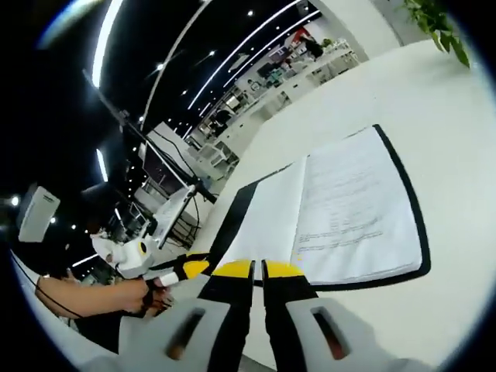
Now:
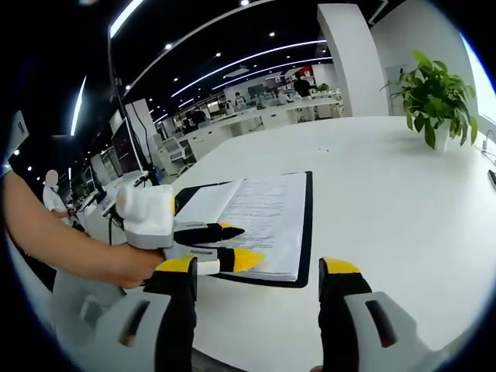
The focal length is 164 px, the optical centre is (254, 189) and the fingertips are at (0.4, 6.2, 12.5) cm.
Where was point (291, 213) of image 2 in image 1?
[386, 180]
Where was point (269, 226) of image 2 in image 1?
[368, 205]
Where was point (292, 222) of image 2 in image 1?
[394, 190]
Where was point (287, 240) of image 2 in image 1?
[399, 218]
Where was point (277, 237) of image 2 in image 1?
[384, 217]
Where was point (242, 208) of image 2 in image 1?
[323, 191]
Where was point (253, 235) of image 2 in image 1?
[353, 223]
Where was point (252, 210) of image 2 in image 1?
[335, 190]
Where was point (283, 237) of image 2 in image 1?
[391, 214]
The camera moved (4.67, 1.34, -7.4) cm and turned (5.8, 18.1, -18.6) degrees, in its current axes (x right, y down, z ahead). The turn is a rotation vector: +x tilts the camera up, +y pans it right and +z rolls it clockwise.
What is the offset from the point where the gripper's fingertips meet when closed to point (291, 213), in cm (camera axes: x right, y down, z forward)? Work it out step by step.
Same point in image 1: (386, 180)
Lens distortion: too large to triangulate
Depth ≈ 30.4 cm
Right of the camera ≈ 7.1 cm
Down from the camera ≈ 4.6 cm
Offset = (right, down, depth) - fingertips = (7.1, 4.6, 30.4) - (0.4, 6.2, 12.5) = (6.7, -1.6, 17.9) cm
Would closing now pinch that exact spot? no
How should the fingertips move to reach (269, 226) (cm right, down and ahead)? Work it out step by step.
Same point in image 1: (368, 205)
Lens distortion: too large to triangulate
Depth ≈ 29.1 cm
Right of the camera ≈ 2.7 cm
Down from the camera ≈ 6.8 cm
Offset = (right, down, depth) - fingertips = (2.7, 6.8, 29.1) - (0.4, 6.2, 12.5) = (2.3, 0.6, 16.6) cm
Would closing now pinch that exact spot? no
